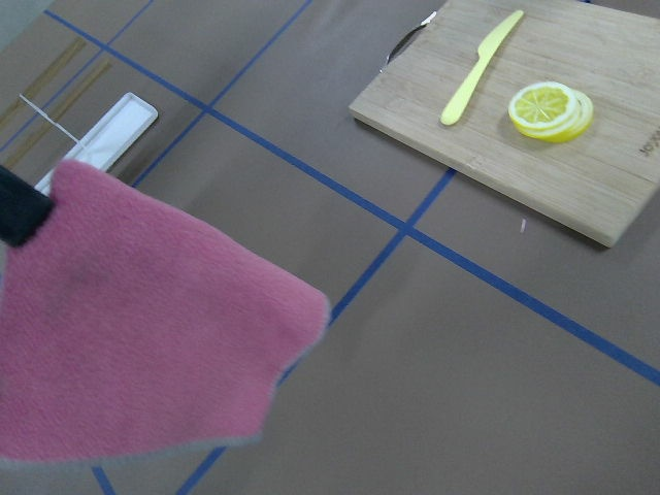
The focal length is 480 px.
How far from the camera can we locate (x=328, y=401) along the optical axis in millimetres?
434

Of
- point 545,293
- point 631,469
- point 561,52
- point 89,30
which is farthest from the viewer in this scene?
point 89,30

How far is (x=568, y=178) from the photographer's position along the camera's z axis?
1.415 ft

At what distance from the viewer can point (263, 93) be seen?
0.69 meters

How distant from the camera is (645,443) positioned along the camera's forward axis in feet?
1.09

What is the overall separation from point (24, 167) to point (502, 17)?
2.686ft

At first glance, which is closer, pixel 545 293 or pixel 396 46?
pixel 545 293

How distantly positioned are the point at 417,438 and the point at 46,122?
88.6 cm

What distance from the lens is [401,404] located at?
40.8 cm

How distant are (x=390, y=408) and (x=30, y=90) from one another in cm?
101.3

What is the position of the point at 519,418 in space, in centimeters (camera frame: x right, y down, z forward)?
(14.6, 13.4, 37.0)

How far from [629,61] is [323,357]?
41.6cm

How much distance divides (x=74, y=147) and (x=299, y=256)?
52.7 cm

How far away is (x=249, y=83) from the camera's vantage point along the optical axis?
71.5 centimetres

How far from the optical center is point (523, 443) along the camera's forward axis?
0.36 metres

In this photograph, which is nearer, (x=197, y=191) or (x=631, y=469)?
(x=631, y=469)

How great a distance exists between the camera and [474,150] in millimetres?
485

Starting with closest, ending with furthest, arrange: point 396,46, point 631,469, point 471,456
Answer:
point 631,469 < point 471,456 < point 396,46

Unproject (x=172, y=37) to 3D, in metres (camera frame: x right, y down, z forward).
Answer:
(-0.290, -0.381, 0.872)

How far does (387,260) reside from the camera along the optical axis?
0.48 metres

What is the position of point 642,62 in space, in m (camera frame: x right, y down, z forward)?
(0.301, -0.178, 0.459)

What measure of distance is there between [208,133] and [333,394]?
17.11 inches

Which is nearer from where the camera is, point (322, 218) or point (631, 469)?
point (631, 469)
